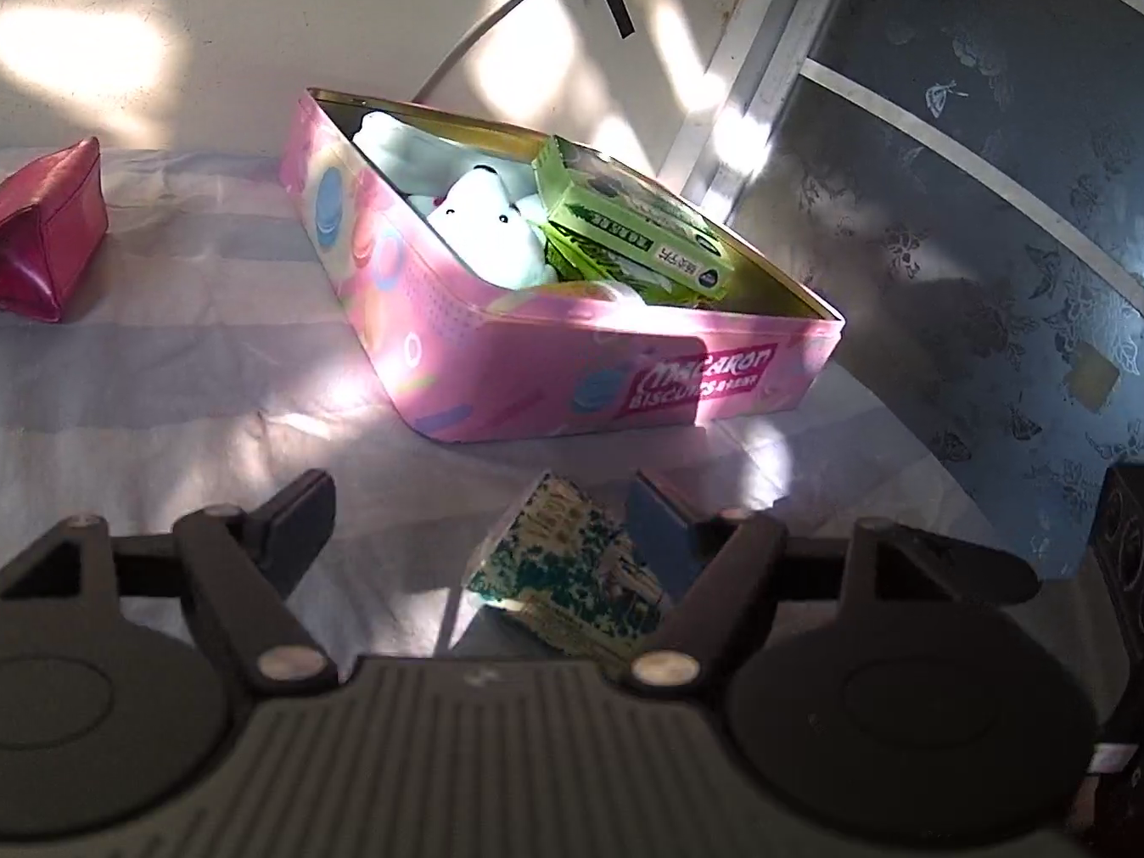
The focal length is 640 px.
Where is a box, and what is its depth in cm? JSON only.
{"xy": [599, 200], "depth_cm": 33.9}
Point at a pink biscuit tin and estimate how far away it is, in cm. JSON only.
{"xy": [472, 357], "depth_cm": 23.1}
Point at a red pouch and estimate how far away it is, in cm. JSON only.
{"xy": [24, 249], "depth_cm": 20.7}
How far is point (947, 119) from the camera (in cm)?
50.2
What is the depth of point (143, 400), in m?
0.210
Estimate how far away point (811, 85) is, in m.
0.629
